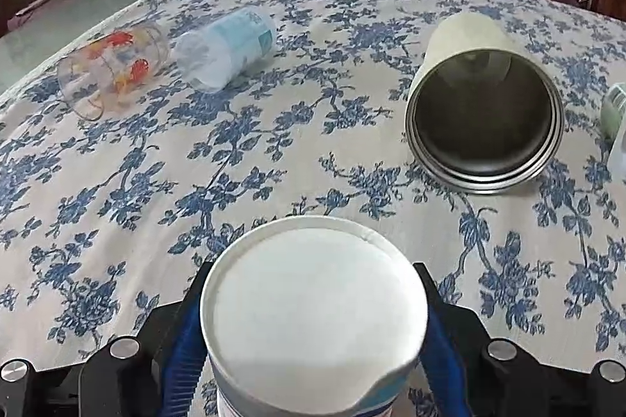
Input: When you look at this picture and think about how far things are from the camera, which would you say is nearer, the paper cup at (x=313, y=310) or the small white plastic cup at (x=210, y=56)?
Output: The paper cup
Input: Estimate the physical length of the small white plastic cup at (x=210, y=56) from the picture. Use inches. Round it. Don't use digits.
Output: Four inches
